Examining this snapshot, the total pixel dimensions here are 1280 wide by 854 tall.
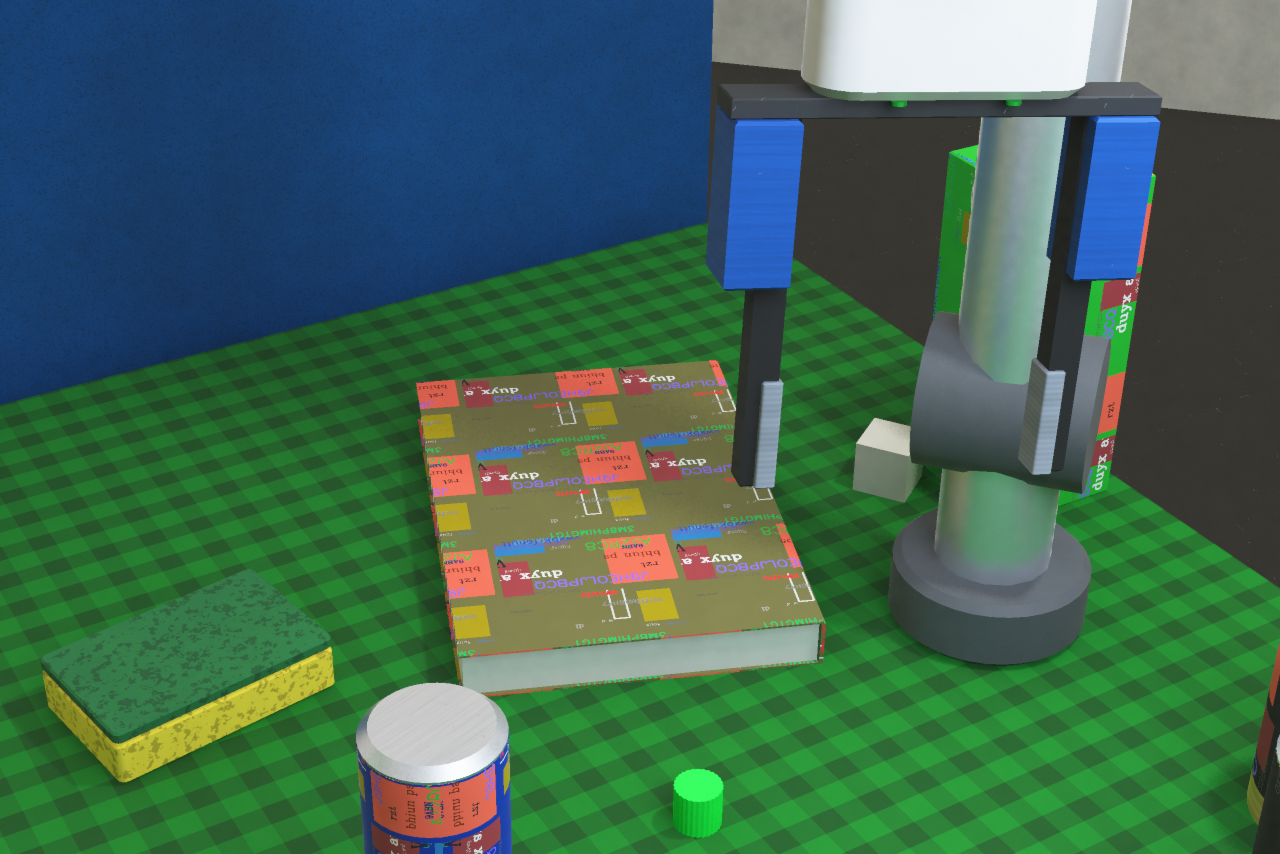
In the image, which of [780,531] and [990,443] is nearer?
[990,443]

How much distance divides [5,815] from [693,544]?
1.116 feet

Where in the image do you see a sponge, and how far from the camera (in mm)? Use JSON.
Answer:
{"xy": [187, 673], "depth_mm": 903}

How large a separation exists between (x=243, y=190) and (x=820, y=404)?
1.208 feet

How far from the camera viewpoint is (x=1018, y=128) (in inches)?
33.46

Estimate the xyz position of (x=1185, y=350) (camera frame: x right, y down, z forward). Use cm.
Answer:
(67.6, -9.5, 254.4)

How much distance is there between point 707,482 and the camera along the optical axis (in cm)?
104.8

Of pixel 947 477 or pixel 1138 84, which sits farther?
pixel 947 477

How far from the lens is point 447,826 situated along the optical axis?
2.308ft

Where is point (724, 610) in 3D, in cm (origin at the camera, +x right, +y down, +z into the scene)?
(3.9, 8.5, 95.5)

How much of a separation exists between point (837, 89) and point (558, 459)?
522 mm

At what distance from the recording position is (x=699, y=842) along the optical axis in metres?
0.857

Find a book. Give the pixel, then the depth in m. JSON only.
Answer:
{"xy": [606, 532], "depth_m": 1.008}

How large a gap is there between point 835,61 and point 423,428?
564mm

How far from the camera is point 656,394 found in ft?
3.686

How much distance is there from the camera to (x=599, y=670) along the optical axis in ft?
3.094

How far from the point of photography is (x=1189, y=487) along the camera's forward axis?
89.65 inches

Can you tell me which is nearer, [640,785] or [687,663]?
[640,785]

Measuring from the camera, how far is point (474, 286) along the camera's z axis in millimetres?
1283
